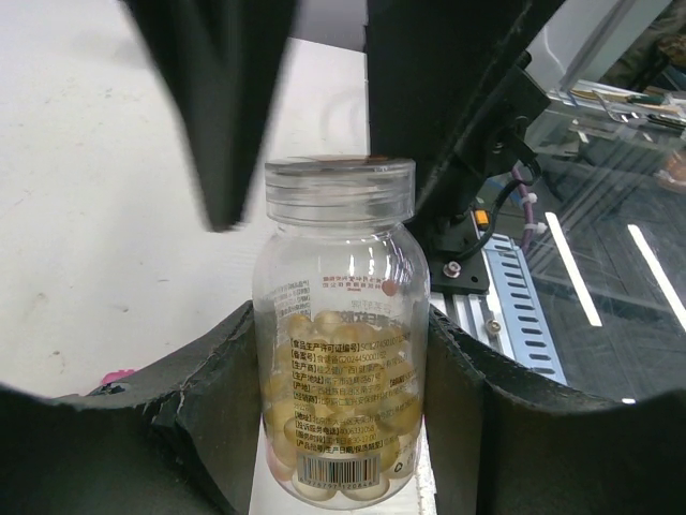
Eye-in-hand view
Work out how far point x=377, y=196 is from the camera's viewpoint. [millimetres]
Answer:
around 96 mm
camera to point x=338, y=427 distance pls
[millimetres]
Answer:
around 106 mm
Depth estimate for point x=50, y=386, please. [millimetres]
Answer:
around 229 mm
